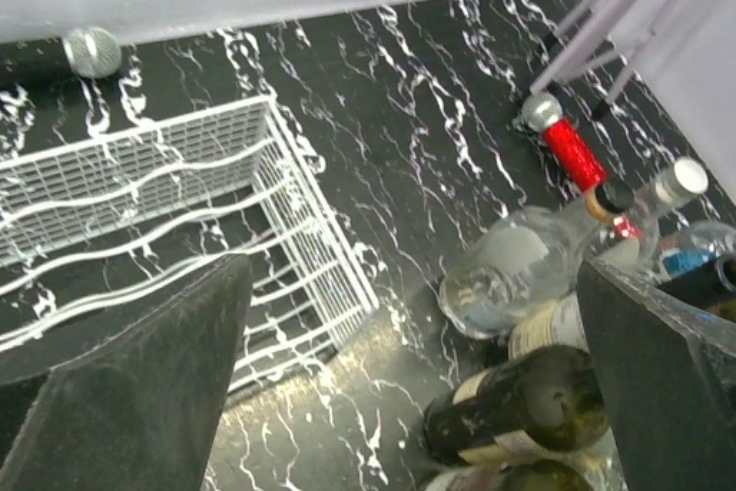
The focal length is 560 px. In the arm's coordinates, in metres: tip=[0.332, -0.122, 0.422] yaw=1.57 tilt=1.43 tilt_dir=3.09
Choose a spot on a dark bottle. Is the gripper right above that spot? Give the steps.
Dark bottle: pixel (719, 281)
Spot straight below the gripper: (253, 452)
Gap right in the picture ≈ 0.242 m
Gap up in the picture ≈ 0.077 m
Picture right, in the arm's axes = (cos(yaw), sin(yaw)) = (cos(1.57), sin(1.57)) = (0.001, 1.000)
Picture up, in the arm's axes = (-sin(yaw), cos(yaw)) = (-1.000, 0.001)
Move = gap right × picture right + gap up × picture up = 0.242 × (0.001, 1.000) + 0.077 × (-1.000, 0.001) = (-0.077, 0.242) m
New position = tip + move = (0.332, -0.122) + (-0.077, 0.242) = (0.255, 0.120) m
Distance to move = √((-0.077)² + 0.242²) = 0.254 m
Lined up (within 0.02 m)? 0.254 ≥ 0.02, so no
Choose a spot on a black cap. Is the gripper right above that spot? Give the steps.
Black cap: pixel (613, 195)
Spot straight below the gripper: (253, 452)
Gap right in the picture ≈ 0.202 m
Gap up in the picture ≈ 0.151 m
Picture right, in the arm's axes = (cos(yaw), sin(yaw)) = (cos(1.57), sin(1.57)) = (0.001, 1.000)
Picture up, in the arm's axes = (-sin(yaw), cos(yaw)) = (-1.000, 0.001)
Move = gap right × picture right + gap up × picture up = 0.202 × (0.001, 1.000) + 0.151 × (-1.000, 0.001) = (-0.151, 0.202) m
New position = tip + move = (0.332, -0.122) + (-0.151, 0.202) = (0.181, 0.080) m
Distance to move = √((-0.151)² + 0.202²) = 0.252 m
Lined up (within 0.02 m)? 0.252 ≥ 0.02, so no
